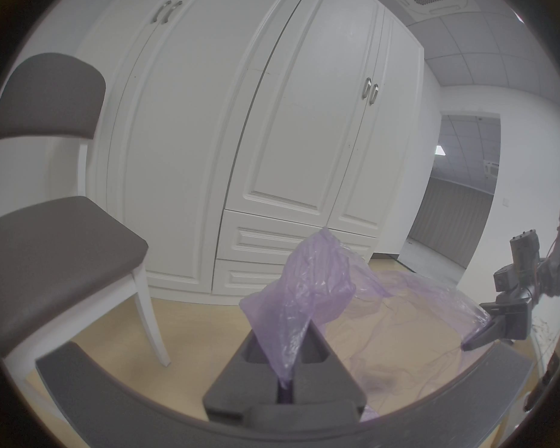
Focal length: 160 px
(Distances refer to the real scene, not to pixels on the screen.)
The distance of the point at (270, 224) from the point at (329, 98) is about 486 millimetres.
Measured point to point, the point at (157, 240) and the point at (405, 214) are 2424 millimetres apart.
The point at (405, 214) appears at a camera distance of 1699 millimetres.
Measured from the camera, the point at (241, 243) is 534 millimetres away.
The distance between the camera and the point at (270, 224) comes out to 539 millimetres.
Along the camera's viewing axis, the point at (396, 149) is 593 millimetres out.
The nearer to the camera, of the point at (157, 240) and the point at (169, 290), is the point at (157, 240).
